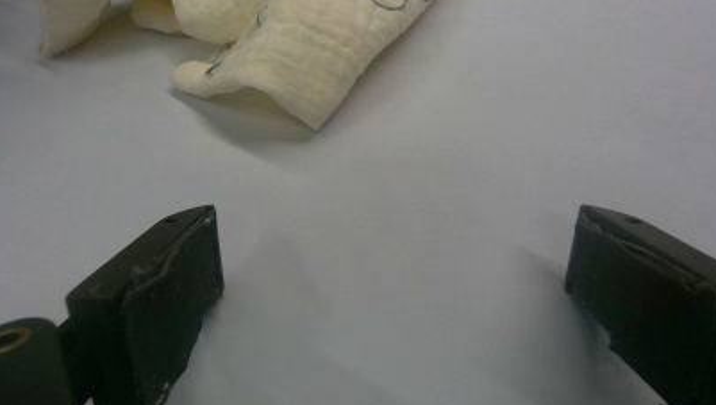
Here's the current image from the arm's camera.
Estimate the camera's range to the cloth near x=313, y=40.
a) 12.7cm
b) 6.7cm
a)
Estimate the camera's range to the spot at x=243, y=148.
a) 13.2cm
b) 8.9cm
a)
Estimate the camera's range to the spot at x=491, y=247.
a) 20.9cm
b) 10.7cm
b)
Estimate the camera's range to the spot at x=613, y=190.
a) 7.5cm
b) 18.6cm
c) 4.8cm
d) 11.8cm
d)
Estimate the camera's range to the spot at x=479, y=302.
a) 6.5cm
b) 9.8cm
b)
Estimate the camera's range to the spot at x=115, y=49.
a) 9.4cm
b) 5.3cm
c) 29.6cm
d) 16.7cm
d)
